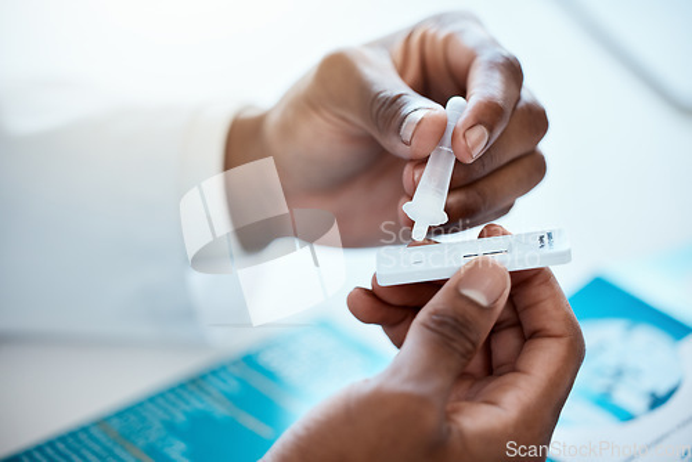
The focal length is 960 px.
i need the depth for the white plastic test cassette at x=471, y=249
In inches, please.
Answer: about 13.3 inches
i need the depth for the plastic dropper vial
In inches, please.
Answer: about 14.0 inches
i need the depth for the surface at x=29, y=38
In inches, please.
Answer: about 20.0 inches
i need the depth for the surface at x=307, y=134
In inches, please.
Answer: about 18.6 inches
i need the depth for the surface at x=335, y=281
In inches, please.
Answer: about 16.9 inches
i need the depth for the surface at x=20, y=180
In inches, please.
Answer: about 17.4 inches
